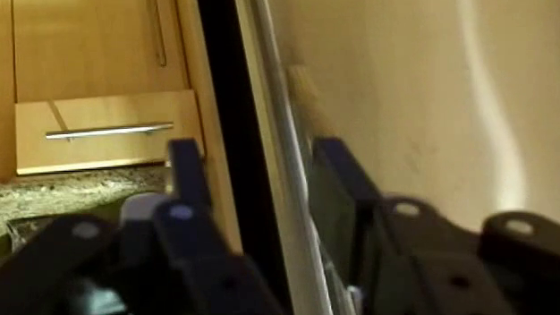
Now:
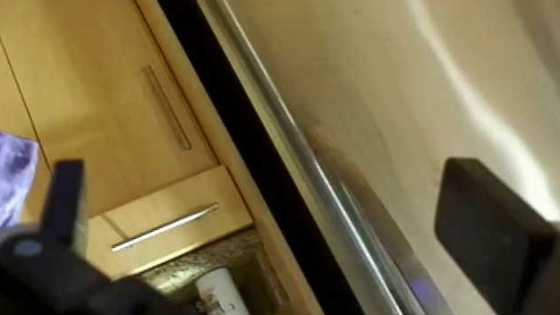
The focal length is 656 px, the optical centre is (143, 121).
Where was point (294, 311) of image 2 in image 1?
hidden
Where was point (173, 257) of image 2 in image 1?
[109, 165]
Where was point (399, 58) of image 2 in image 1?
[414, 28]
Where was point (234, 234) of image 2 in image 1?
hidden
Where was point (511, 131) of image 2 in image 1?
[510, 134]
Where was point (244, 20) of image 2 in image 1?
out of view
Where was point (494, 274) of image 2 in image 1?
on the gripper
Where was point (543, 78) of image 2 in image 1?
out of view
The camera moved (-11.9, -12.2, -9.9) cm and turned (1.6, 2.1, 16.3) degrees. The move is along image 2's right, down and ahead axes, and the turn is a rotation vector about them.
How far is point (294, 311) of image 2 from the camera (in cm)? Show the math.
Same point in image 1: hidden, so can't triangulate
Depth by eye: about 110.0 cm
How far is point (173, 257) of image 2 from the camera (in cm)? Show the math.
Same point in image 1: (109, 165)
Lens distortion: small
With the camera's turn undone = (109, 165) rotated by (-1.6, -2.1, -16.3) degrees = (101, 195)
Shift in x = 101 - 173 = -72 px
Pixels from centre = 101 - 143 = -42 px
Depth = (focal length * move right - pixels from centre * move ahead) / shift = (656 * (-11.9) - (-42) * (-9.9)) / (-72) = (-7806.4 - 415.8) / (-72) = -8222.2 / (-72) = 114.2 cm
